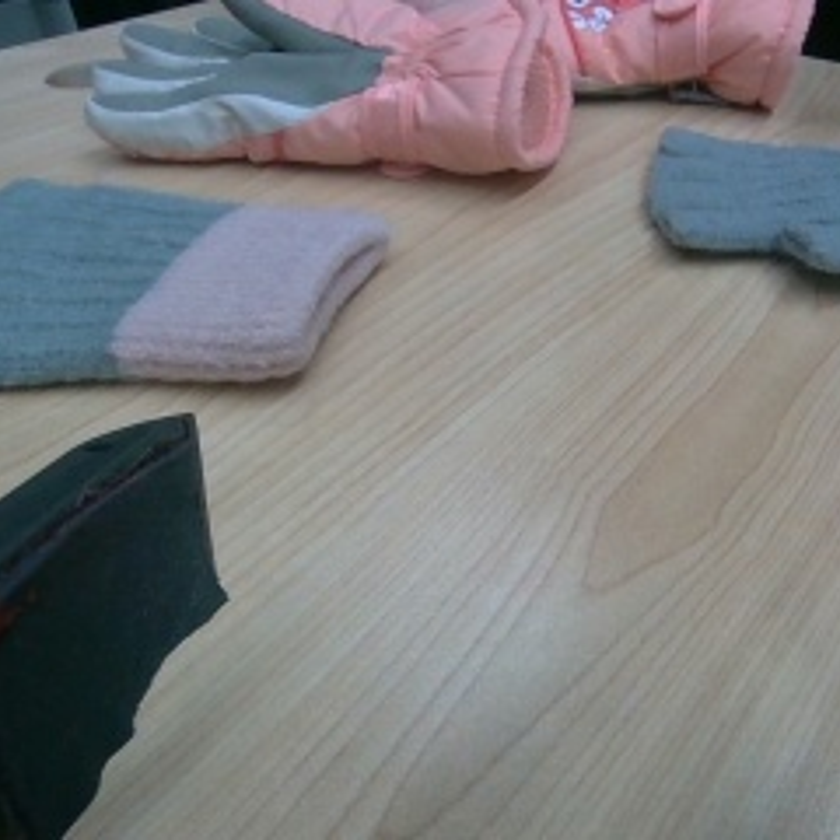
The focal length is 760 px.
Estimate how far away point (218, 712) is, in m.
0.134
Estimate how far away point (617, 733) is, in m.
0.131
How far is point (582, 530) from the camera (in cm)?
16.4
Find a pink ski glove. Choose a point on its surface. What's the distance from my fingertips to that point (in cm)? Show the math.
Where the fingertips would meet: pixel (575, 471), depth ≈ 11.4 cm
Pink ski glove: pixel (369, 78), depth ≈ 28.4 cm
Ahead = object depth − fingertip depth = 28.4 − 11.4 = 17.0 cm
Right of the fingertips ≈ -6.3 cm
Down from the fingertips ≈ -13.6 cm
Total distance = √(ahead² + right² + down²) = √(17.0² + (-6.3)² + (-13.6)²) = 22.7 cm
